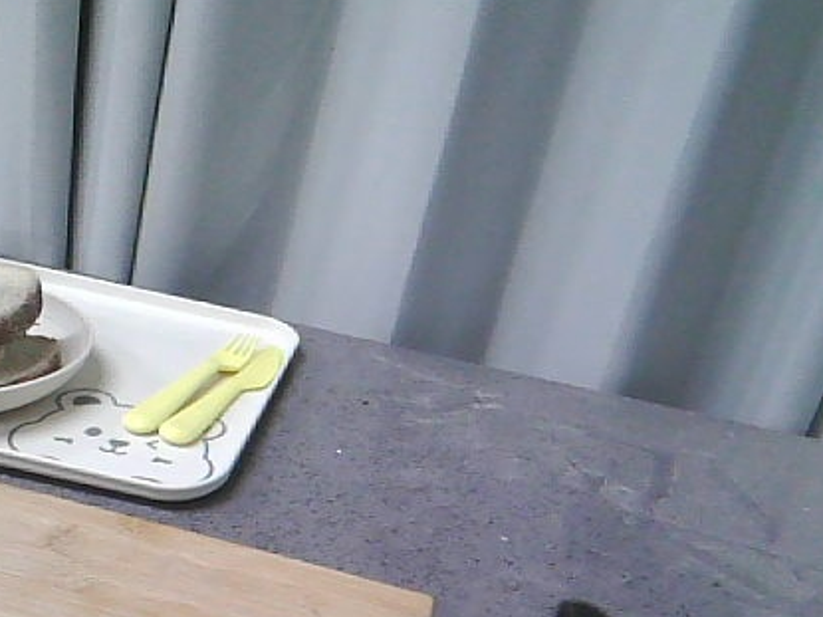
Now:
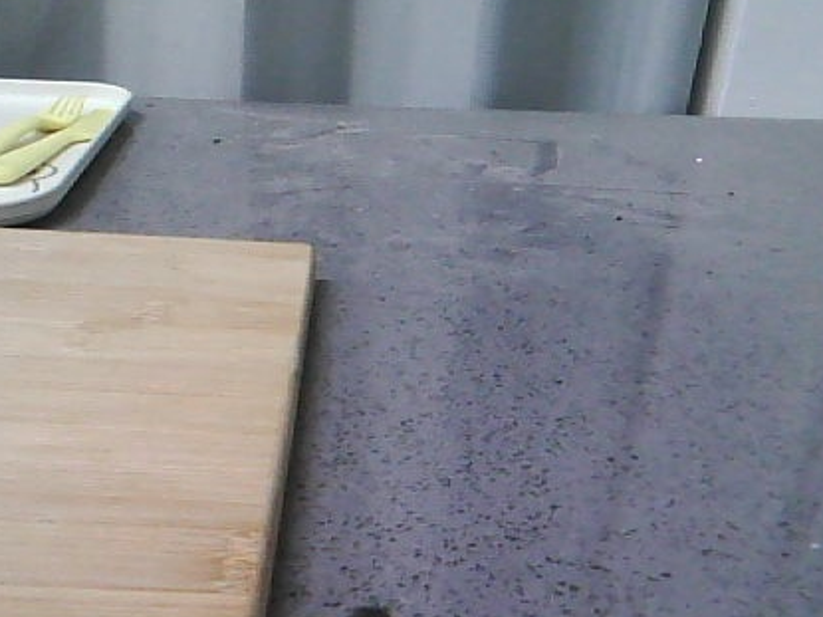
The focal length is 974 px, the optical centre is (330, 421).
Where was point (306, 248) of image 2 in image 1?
[428, 601]
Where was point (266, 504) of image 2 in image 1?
out of view
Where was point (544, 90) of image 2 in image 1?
[672, 382]
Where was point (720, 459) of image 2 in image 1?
out of view
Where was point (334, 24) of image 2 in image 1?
[489, 288]
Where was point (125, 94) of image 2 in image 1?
[294, 336]
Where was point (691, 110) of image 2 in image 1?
[810, 431]
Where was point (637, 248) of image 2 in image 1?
out of view
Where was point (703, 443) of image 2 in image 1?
out of view
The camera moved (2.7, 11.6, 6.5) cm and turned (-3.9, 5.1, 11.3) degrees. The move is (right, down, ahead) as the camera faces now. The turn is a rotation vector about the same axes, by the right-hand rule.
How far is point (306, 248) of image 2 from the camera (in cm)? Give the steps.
Same point in image 1: (428, 601)
Lens distortion: small
Without the rotation = (428, 601) rotated by (3.9, -5.1, -11.3) degrees = (367, 519)
Disparity in y = 519 - 248 = 271 px
Pixels from centre = 519 - 421 = 98 px
Depth = (focal length × move down - pixels from centre × move ahead) / disparity = (974 × 11.6 - 98 × 6.5) / 271 = (11298.4 - 637) / 271 = 10661.4 / 271 = 39.3 cm
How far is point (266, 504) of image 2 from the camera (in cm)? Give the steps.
Same point in image 1: out of view, so can't triangulate
Depth ≈ 23.7 cm
